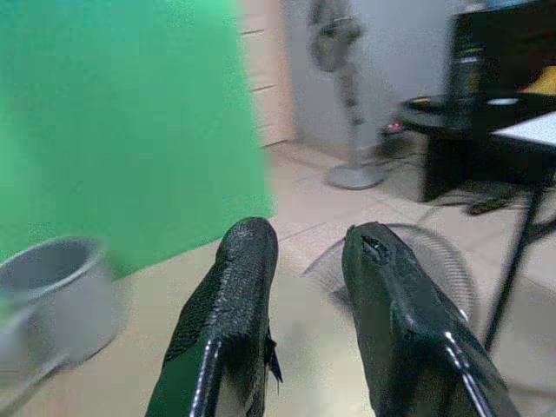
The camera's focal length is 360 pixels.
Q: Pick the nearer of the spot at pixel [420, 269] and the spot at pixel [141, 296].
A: The spot at pixel [420, 269].
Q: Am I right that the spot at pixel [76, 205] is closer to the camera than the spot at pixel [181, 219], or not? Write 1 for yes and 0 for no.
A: 1
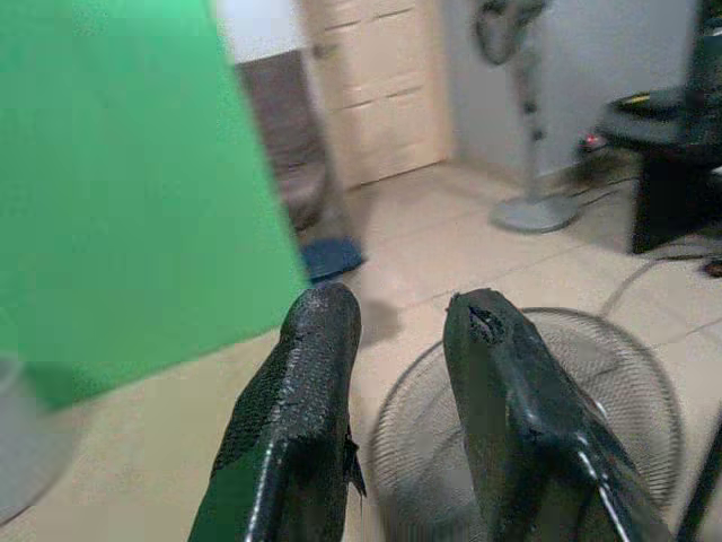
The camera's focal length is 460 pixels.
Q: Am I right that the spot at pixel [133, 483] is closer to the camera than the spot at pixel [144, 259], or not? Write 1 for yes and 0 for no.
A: 1
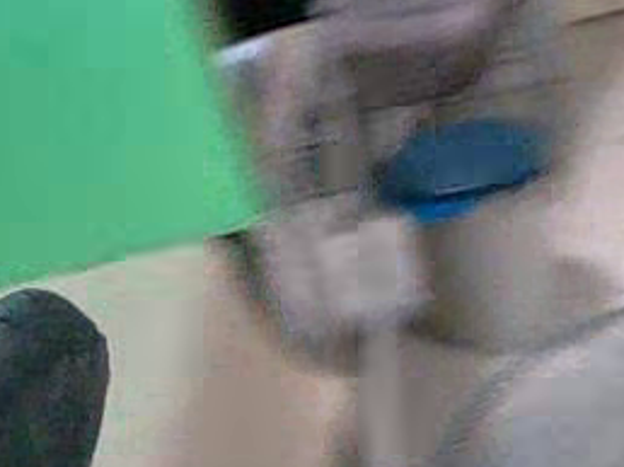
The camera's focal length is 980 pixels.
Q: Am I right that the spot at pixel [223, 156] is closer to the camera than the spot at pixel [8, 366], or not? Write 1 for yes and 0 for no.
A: 0
